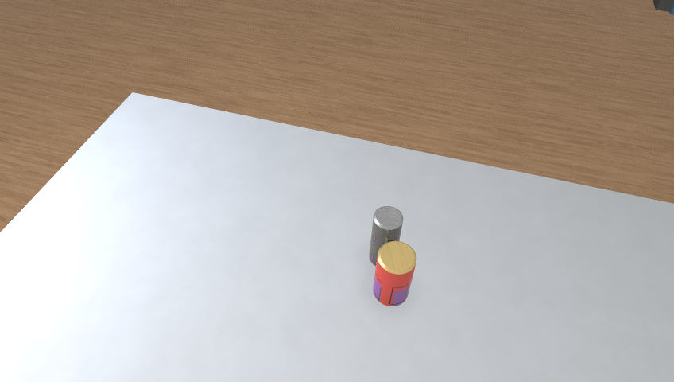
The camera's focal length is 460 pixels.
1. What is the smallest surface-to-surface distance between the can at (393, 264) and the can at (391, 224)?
about 1.6cm
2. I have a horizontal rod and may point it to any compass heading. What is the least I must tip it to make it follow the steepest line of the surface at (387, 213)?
about 0°
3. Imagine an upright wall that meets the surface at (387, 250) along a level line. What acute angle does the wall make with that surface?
about 89°
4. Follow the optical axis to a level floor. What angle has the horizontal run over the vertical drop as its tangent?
about 41°
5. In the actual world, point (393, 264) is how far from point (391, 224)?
about 7.6cm
